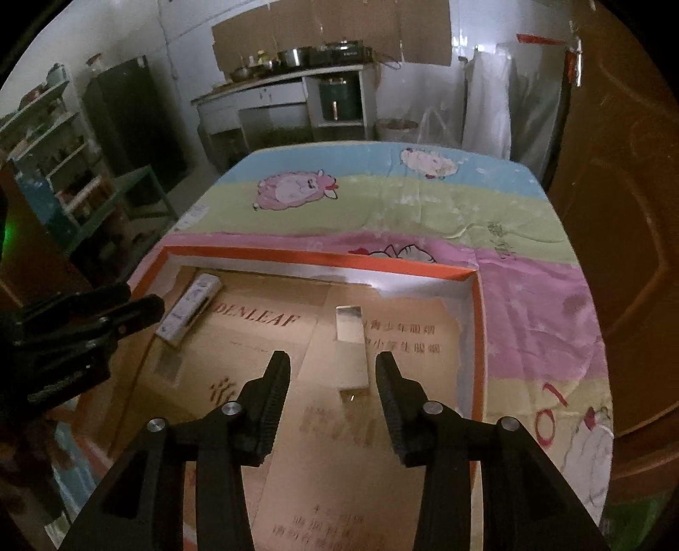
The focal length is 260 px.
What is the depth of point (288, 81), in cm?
113.7
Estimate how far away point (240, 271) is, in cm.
23.7
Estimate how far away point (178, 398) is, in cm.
16.5
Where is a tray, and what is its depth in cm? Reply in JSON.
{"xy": [323, 257], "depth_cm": 19.7}
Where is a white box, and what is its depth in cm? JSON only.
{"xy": [191, 307], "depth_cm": 20.4}
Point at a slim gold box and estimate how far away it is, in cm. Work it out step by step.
Position in the image: (350, 352)
Opposite edges: (335, 348), (365, 347)
Apparent span = sqrt((365 - 335)**2 + (348 - 347)**2) = 30 px
Actual span ~ 1.9 cm
Distance = focal length * actual span / apparent span = 260 * 1.9 / 30 = 16.5 cm
